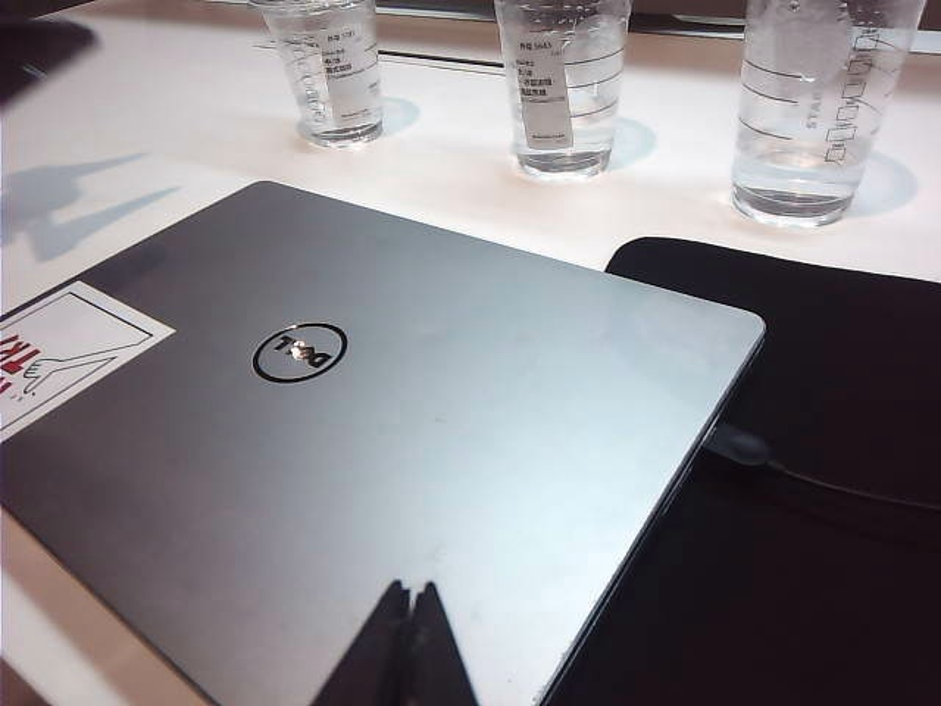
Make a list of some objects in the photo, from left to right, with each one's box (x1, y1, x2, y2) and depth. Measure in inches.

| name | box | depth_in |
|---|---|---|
| gray Dell laptop | [1, 184, 763, 706] | 10.3 |
| clear plastic cup | [250, 0, 382, 147] | 18.5 |
| clear plastic cup | [494, 0, 629, 178] | 15.3 |
| black desk mat | [547, 238, 941, 706] | 8.1 |
| black charging cable | [703, 422, 941, 512] | 9.3 |
| clear plastic cup | [732, 0, 925, 227] | 12.6 |

